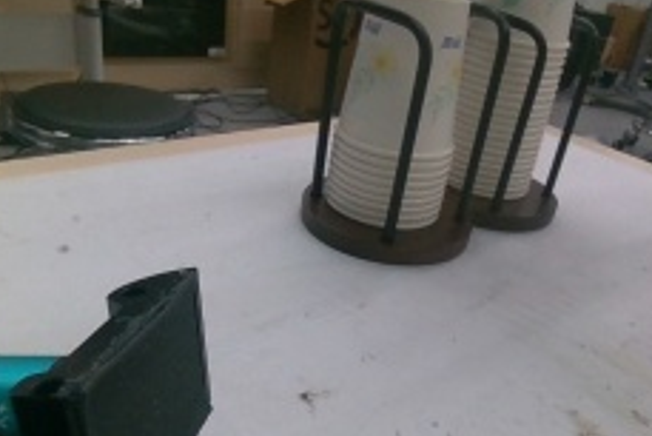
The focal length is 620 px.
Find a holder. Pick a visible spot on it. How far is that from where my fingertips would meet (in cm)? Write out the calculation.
Where the fingertips would meet: at (437, 340), depth ≈ 11.4 cm
Holder: at (428, 246), depth ≈ 35.7 cm
Ahead = object depth - fingertip depth = 35.7 - 11.4 = 24.3 cm
Right of the fingertips ≈ 1.6 cm
Down from the fingertips ≈ -3.8 cm
Straight-line distance = sqrt(ahead^2 + right^2 + down^2) = sqrt(24.3^2 + 1.6^2 + (-3.8)^2) = 24.6 cm
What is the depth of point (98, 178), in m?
0.382
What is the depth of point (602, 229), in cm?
45.7
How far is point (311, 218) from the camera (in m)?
0.362
